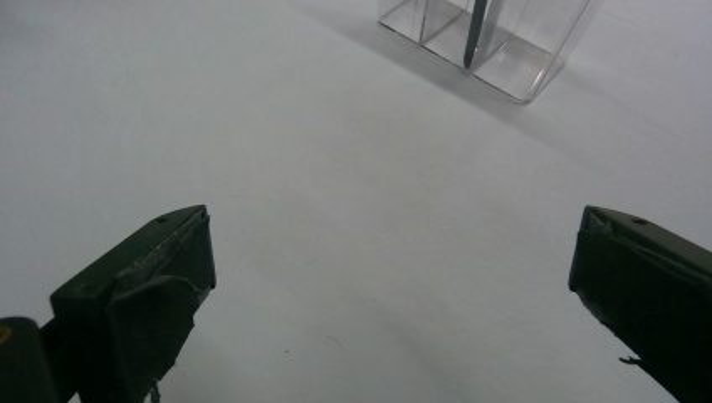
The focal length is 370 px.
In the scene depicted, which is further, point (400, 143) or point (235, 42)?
point (235, 42)

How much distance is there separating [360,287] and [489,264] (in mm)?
65

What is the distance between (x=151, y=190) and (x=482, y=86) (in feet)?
0.693

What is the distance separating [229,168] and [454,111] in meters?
0.140

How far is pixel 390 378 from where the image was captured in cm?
15.4

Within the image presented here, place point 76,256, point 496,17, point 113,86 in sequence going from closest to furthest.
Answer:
point 76,256, point 496,17, point 113,86

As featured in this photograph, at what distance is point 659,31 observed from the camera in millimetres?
270

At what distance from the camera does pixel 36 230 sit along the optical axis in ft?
0.614

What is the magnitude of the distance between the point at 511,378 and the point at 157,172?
207 mm

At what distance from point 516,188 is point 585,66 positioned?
122 millimetres

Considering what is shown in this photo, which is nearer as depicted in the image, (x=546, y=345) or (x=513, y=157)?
(x=546, y=345)

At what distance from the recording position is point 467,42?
225mm

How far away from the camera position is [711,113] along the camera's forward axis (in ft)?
0.758

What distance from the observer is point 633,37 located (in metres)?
0.266

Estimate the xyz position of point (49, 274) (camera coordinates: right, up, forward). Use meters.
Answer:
(-0.148, -0.035, 0.176)

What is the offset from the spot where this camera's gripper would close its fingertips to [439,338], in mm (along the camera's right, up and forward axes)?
(29, -52, 50)

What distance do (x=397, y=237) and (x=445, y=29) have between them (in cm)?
14.5

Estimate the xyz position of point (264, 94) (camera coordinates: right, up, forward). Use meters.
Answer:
(-0.058, 0.069, 0.235)

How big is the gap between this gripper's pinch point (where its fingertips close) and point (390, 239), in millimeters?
74

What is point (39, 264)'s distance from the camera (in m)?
0.178

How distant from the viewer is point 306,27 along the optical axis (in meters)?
0.268

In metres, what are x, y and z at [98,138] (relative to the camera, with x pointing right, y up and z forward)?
(-0.154, 0.038, 0.217)

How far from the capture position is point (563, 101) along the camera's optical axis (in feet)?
0.766

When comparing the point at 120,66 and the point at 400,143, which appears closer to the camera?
the point at 400,143

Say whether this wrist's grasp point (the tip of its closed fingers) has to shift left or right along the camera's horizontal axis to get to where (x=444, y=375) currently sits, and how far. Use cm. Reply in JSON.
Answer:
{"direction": "right", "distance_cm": 2.9}

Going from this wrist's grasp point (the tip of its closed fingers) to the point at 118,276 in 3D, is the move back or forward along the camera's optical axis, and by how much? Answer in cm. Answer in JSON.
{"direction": "back", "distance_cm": 5.3}

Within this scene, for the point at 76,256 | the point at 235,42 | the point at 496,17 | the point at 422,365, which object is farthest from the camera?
the point at 235,42
